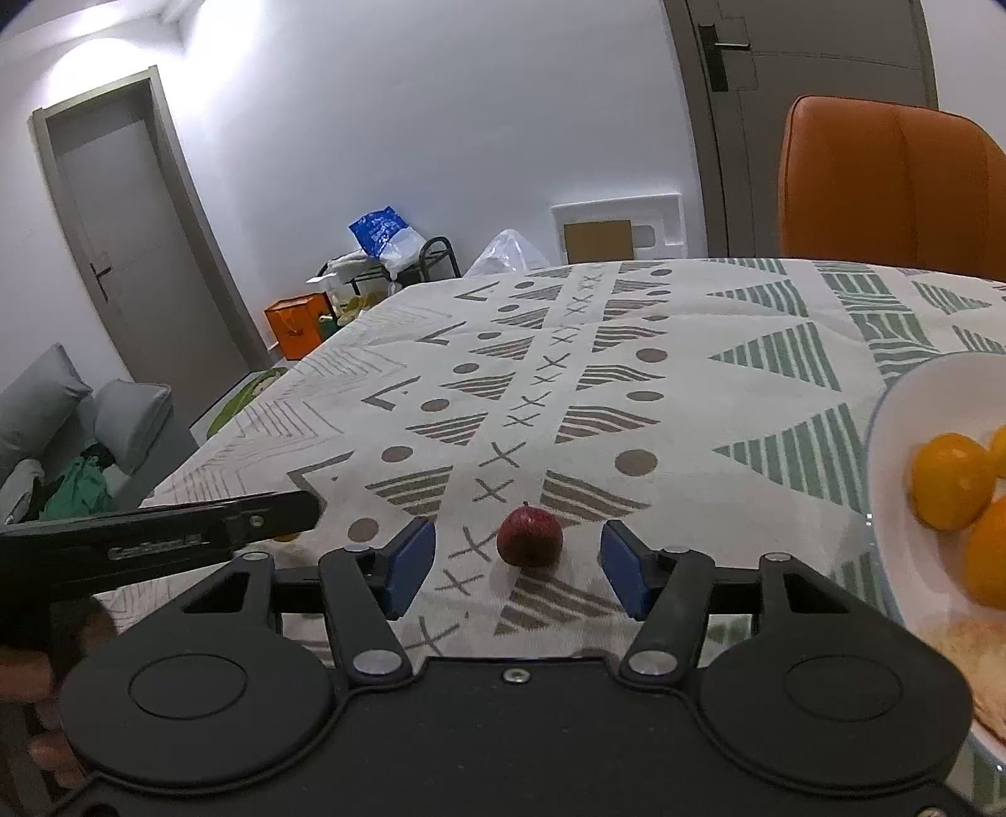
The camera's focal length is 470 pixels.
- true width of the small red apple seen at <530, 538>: 25mm
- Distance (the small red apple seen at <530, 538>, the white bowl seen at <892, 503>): 133mm
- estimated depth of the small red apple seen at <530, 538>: 171mm
